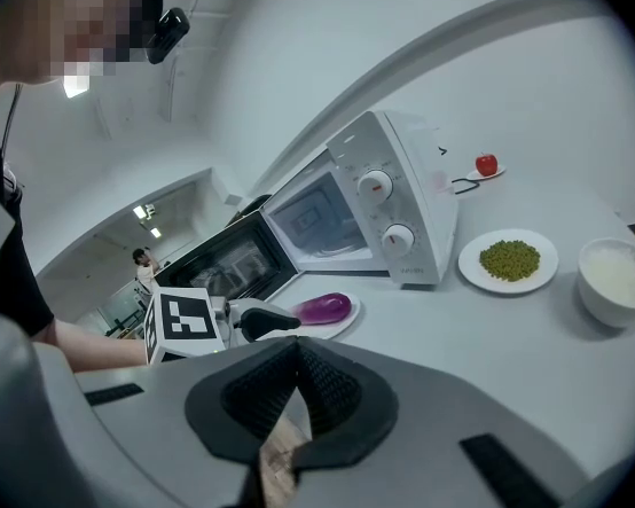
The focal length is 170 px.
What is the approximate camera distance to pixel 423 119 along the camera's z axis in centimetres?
28.1

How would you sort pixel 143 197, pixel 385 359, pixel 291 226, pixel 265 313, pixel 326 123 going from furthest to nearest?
1. pixel 143 197
2. pixel 326 123
3. pixel 291 226
4. pixel 265 313
5. pixel 385 359

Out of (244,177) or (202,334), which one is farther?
(244,177)

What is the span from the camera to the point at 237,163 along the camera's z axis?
6.728ft

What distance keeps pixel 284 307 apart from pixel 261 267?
15.7cm

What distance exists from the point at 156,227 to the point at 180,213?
0.893 m

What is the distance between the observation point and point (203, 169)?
2034 millimetres

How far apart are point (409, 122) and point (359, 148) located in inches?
4.83

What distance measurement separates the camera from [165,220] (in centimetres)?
408.0

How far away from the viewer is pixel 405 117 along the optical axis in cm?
20.6

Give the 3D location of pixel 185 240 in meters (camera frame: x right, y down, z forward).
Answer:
(-4.043, -0.428, 4.441)

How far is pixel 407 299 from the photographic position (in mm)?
257

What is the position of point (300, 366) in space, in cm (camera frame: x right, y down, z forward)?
(-0.9, 6.9, 9.5)

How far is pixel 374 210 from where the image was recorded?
23.0 centimetres

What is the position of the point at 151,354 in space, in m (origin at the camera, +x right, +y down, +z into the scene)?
(-0.150, 0.094, 0.104)

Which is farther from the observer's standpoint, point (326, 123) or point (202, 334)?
point (326, 123)

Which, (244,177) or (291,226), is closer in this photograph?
(291,226)

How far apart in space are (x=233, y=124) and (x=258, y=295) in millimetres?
2197

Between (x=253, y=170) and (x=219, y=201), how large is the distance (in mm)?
1548

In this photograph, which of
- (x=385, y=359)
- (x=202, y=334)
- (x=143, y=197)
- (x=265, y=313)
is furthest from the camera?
(x=143, y=197)

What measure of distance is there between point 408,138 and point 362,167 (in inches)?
3.20

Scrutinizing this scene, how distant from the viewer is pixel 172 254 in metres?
4.169

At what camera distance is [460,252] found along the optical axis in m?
0.268
